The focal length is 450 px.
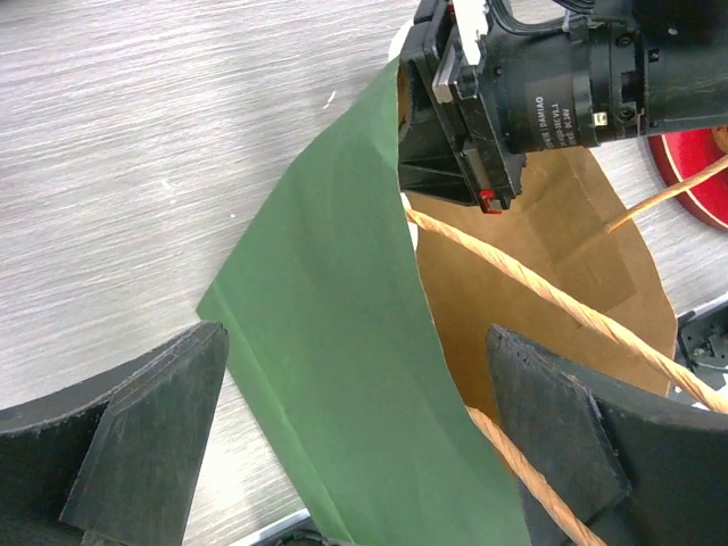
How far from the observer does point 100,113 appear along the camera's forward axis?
0.408 m

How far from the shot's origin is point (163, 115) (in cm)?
42.2

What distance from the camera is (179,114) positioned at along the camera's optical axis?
1.398 feet

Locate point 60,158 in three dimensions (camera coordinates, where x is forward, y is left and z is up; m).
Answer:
(0.397, 0.273, 0.105)

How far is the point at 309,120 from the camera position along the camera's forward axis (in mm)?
459

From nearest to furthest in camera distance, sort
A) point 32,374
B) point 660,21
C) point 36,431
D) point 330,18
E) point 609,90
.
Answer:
point 36,431
point 660,21
point 609,90
point 32,374
point 330,18

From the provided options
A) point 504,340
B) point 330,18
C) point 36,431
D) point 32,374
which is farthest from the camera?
point 330,18

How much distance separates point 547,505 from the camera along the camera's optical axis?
0.100 m

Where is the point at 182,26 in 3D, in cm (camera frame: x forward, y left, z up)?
(43.4, 17.9, 24.4)

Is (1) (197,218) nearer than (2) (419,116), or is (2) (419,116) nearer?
(2) (419,116)

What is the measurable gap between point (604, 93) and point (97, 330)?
1.361 feet

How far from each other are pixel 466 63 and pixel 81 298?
37.6 cm

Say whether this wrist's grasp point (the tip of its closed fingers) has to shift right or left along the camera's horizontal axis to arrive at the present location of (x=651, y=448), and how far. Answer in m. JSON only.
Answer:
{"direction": "right", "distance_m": 0.045}

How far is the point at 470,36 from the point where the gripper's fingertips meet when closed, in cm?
12.8

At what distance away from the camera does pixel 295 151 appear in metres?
0.452

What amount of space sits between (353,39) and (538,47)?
0.344 meters

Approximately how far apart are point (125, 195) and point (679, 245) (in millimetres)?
647

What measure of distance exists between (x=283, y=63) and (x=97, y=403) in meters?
0.449

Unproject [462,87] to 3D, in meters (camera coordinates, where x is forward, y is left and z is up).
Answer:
(0.183, -0.040, 0.077)

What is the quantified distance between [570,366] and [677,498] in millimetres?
42

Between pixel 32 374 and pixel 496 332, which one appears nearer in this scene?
pixel 496 332

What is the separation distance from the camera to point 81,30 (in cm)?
41.0

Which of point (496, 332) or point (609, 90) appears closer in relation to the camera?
point (496, 332)

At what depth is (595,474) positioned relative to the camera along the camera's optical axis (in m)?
0.080

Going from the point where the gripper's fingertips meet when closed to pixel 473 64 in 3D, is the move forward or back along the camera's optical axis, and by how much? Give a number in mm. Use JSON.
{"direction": "forward", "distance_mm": 32}

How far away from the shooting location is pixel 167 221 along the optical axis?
0.415 m

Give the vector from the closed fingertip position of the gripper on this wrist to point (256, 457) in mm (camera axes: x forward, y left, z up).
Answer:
(268, 99, -153)
